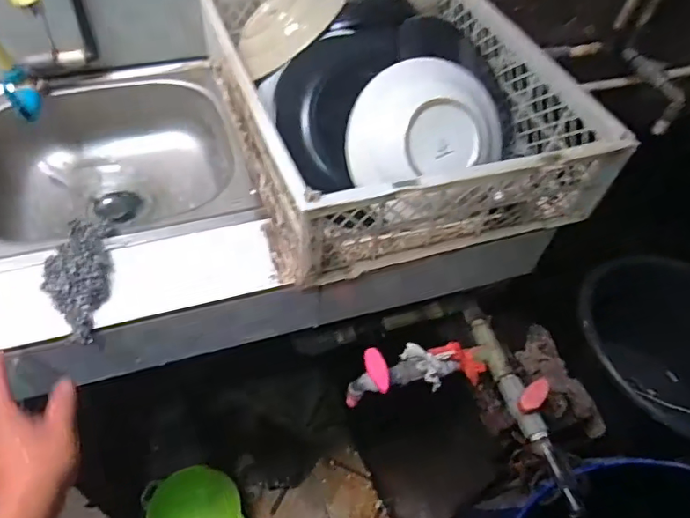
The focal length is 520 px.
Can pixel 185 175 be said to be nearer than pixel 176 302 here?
No

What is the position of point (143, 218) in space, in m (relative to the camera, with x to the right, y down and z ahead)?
(-0.317, -0.064, 0.804)

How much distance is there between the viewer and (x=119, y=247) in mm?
610

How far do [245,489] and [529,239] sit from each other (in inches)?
37.62

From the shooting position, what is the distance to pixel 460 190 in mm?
594

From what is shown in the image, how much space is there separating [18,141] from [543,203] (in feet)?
2.521

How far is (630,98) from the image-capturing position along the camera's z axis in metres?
1.230

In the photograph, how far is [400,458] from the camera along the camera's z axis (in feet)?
3.899

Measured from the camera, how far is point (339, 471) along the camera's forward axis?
1.354 metres

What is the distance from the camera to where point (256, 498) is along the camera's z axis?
4.261 feet

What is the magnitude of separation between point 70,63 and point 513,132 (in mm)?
686

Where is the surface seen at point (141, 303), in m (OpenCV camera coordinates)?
(-0.230, 0.050, 0.576)

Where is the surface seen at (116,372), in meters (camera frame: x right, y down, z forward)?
(-0.272, 0.135, 0.605)

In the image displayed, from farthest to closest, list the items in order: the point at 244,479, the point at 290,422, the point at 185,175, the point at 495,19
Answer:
the point at 290,422, the point at 244,479, the point at 185,175, the point at 495,19

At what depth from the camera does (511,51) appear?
757 millimetres

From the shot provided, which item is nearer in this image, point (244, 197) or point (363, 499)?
point (244, 197)

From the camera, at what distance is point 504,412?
72.1 centimetres

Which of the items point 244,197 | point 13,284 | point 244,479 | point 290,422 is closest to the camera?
point 13,284

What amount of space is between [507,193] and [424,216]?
0.428 ft

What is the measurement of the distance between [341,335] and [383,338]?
66mm

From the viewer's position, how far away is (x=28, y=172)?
0.788 meters

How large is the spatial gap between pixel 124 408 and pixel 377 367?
0.944 m

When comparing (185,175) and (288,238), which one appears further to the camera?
(185,175)
